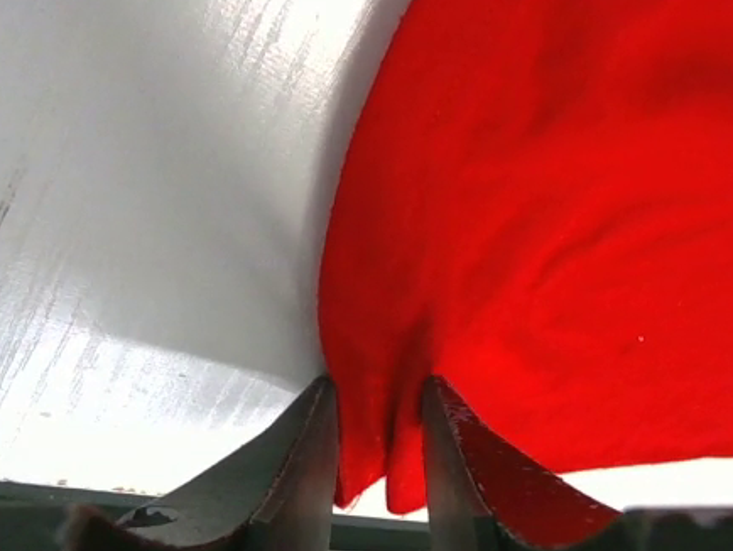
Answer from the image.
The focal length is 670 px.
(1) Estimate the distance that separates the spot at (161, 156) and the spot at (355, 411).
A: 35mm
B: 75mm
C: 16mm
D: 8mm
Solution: B
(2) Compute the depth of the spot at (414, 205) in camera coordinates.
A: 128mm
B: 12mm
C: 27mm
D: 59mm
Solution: A
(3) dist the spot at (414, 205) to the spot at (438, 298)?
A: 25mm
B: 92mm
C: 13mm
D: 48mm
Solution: A
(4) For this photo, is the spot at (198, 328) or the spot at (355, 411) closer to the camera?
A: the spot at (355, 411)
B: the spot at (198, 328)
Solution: B
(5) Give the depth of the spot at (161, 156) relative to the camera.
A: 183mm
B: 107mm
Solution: B
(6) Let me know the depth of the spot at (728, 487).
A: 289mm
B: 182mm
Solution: A
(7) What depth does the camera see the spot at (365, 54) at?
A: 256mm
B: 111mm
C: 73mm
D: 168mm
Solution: B
